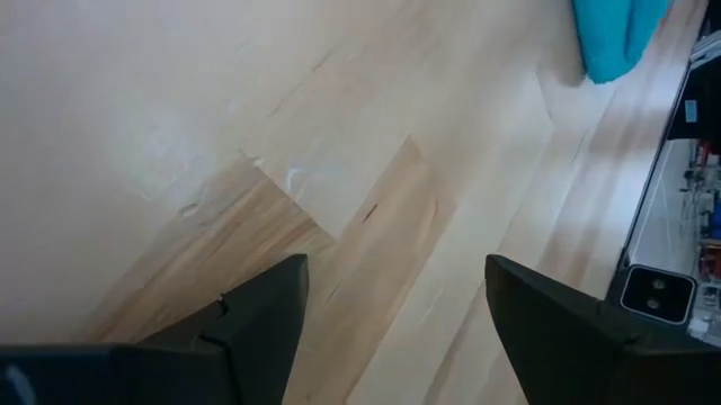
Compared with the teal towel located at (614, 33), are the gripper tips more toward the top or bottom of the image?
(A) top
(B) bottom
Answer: (B) bottom
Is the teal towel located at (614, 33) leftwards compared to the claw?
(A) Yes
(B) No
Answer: (B) No
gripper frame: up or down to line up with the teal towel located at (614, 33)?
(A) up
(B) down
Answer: (A) up
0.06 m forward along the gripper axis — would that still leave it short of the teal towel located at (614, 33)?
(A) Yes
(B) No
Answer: (A) Yes
